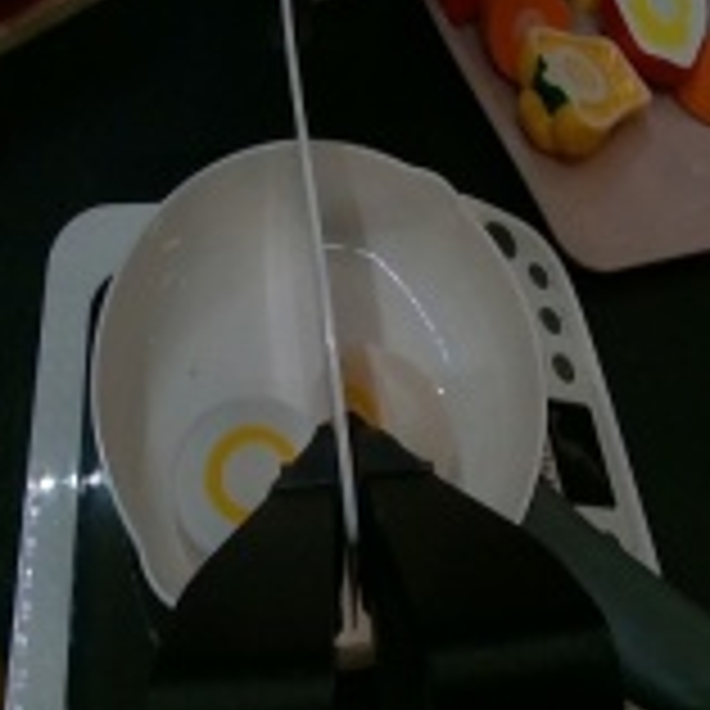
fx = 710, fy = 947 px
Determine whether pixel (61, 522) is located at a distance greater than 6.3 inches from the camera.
yes
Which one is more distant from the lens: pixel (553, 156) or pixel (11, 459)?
pixel (553, 156)
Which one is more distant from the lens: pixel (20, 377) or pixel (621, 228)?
pixel (621, 228)
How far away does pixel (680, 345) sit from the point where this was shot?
about 11.6 inches
